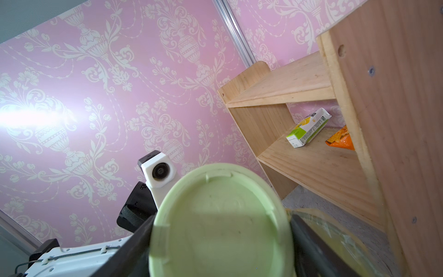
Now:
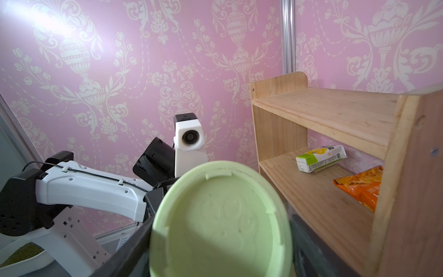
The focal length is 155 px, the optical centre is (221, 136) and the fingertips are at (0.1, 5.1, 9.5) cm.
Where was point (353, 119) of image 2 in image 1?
[305, 78]
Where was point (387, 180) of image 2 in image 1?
[347, 114]
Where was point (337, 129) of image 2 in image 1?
[293, 92]
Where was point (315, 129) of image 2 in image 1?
[279, 101]
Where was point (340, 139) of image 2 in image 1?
[298, 99]
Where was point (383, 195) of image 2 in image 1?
[351, 129]
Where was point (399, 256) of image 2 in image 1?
[399, 181]
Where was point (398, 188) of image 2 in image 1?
[357, 116]
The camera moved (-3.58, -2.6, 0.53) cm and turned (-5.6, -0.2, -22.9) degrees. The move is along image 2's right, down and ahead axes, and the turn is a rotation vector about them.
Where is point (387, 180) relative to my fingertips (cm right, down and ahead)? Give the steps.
Same point in image 1: (347, 114)
Lens distortion: small
Corrected for the turn = (347, 114) rotated by (5.6, 0.2, 22.9) degrees = (350, 150)
Parallax in x = 350 − 387 = -37 px
Pixels from centre = 350 − 221 = 129 px
Depth = (focal length × move right − pixels from centre × move ahead) ÷ parallax = (155 × (-3.58) − 129 × 0.53) ÷ (-37) = (-554.9 − 68.37) ÷ (-37) = -623.27 ÷ (-37) = 16.8 cm
Right of the camera ≈ 18.0 cm
Down from the camera ≈ 4.5 cm
From the fingertips = (right, down, depth) − fingertips = (18.0, 4.5, 16.8) − (0.1, 5.1, 9.5) = (17.9, -0.6, 7.3) cm
Between the fingers? no
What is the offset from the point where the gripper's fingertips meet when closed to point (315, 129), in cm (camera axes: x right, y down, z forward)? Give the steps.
Same point in image 1: (279, 101)
Lens distortion: small, but non-square pixels can throw off triangulation
Estimated depth ≈ 24.9 cm
Right of the camera = (x − centre x) × depth ÷ focal length = (315 − 221) × 24.9 ÷ 155 = 15.1 cm
Down from the camera = (y − centre y) × depth ÷ focal length = (129 − 136) × 24.9 ÷ 155 = -1.1 cm
From the fingertips = (right, down, depth) − fingertips = (15.1, -1.1, 24.9) − (0.1, 5.1, 9.5) = (15.0, -6.2, 15.4) cm
Between the fingers? no
